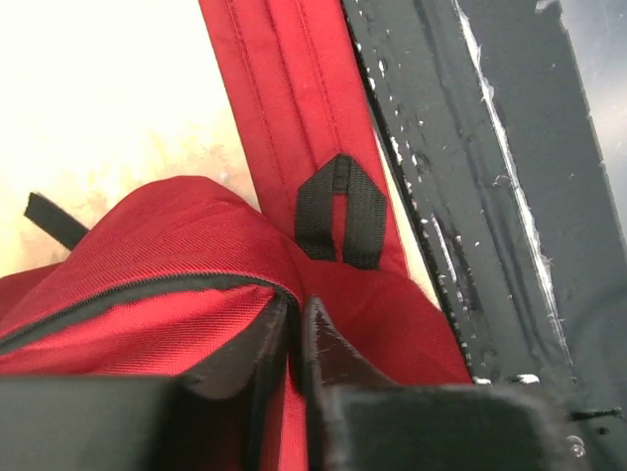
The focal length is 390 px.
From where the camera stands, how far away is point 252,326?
10.7 centimetres

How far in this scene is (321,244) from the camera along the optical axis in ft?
0.86

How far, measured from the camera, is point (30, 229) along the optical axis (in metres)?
0.31

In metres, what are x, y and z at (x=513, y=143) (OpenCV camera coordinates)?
(0.121, -0.055, 0.230)

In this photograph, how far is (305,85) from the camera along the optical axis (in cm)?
25.1

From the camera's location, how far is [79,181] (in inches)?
11.61

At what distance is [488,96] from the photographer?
0.23 meters

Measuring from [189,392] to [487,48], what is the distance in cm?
25.2

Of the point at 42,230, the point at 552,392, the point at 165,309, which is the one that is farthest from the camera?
the point at 42,230

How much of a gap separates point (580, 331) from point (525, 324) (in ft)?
0.11

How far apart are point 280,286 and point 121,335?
0.06 m

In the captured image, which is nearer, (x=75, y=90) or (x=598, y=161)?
(x=598, y=161)

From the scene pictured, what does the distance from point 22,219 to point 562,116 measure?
0.39m

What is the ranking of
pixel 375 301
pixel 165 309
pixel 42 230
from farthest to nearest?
pixel 42 230 → pixel 375 301 → pixel 165 309

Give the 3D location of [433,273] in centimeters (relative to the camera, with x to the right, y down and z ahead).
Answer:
(8.0, 2.6, 25.9)

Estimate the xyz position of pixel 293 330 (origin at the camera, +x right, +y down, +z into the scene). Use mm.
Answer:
(-5, 25, 104)

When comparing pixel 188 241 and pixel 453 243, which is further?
pixel 453 243

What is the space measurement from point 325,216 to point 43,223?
0.23 meters

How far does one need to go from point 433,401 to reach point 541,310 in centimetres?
25.7

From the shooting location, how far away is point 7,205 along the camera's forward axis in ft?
1.02

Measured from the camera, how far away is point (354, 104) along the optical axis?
9.74 inches

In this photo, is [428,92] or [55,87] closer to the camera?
[428,92]

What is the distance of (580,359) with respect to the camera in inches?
9.68
